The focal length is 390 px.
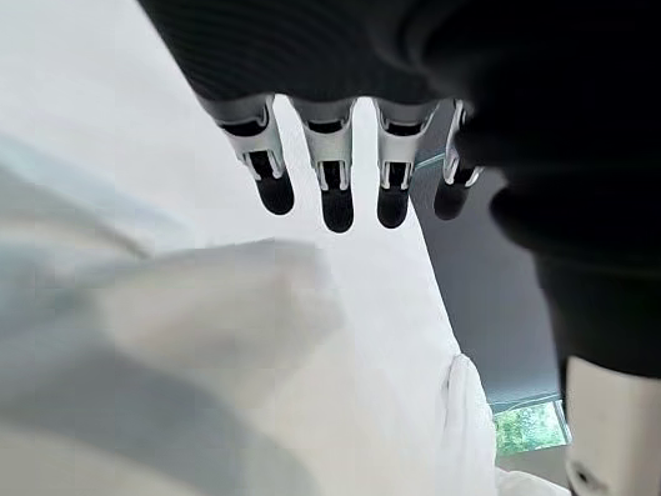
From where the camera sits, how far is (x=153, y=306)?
5.38 inches

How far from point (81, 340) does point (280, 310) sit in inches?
3.45

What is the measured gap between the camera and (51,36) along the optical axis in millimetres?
141

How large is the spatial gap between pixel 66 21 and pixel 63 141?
0.150ft

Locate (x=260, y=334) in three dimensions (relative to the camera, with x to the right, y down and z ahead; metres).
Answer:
(-0.031, 0.038, 0.173)

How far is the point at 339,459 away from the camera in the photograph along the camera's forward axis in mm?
188

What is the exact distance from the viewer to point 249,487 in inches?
5.51

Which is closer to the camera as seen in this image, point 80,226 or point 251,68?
point 251,68

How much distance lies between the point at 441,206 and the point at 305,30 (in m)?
0.117

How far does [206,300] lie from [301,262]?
0.241 ft

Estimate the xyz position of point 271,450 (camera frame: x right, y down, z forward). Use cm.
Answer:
(-2.4, 8.3, 15.5)

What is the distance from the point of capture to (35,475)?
0.306 feet

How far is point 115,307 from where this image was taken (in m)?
0.126

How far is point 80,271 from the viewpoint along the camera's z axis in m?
0.122

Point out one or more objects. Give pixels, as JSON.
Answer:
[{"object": "cloth", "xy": [206, 345]}]

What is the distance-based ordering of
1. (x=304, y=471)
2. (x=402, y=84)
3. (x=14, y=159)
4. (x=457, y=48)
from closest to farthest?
(x=457, y=48), (x=402, y=84), (x=14, y=159), (x=304, y=471)

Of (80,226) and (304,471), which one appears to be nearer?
(80,226)

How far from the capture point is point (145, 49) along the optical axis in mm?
180
